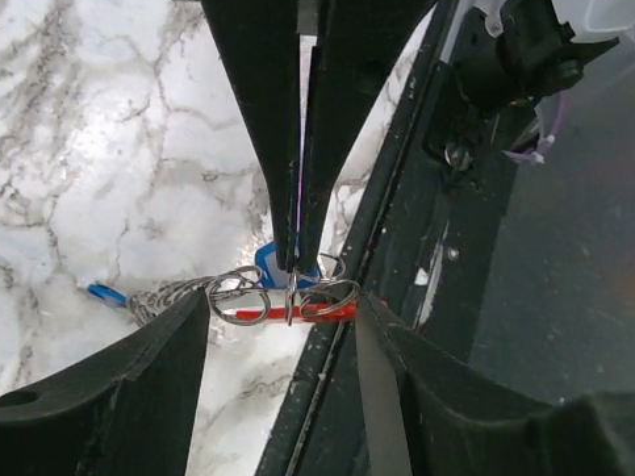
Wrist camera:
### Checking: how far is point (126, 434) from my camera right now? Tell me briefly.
Point (126, 434) has a depth from the camera of 7.8 cm.

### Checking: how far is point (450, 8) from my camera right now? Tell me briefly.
Point (450, 8) has a depth from the camera of 56.2 cm.

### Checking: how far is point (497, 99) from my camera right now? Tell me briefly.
Point (497, 99) has a depth from the camera of 50.5 cm.

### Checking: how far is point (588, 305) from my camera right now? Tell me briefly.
Point (588, 305) has a depth from the camera of 55.8 cm.

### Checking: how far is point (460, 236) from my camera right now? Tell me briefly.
Point (460, 236) has a depth from the camera of 49.1 cm.

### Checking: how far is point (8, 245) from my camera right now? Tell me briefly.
Point (8, 245) has a depth from the camera of 31.5 cm.

